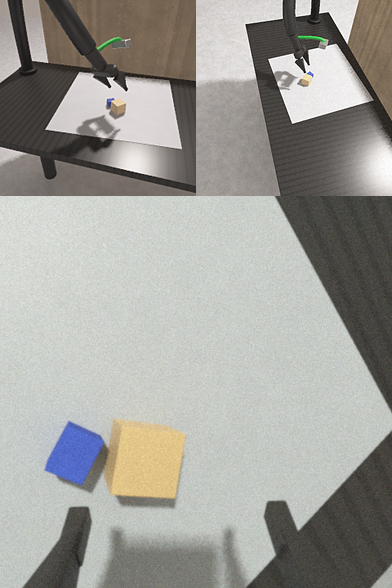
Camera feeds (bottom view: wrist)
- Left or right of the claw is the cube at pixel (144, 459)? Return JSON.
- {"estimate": "left"}
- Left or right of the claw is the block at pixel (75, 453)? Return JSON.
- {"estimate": "left"}
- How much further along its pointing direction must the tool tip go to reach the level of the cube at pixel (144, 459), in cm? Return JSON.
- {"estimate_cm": 5.2}
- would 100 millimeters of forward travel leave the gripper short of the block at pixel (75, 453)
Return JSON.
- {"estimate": false}
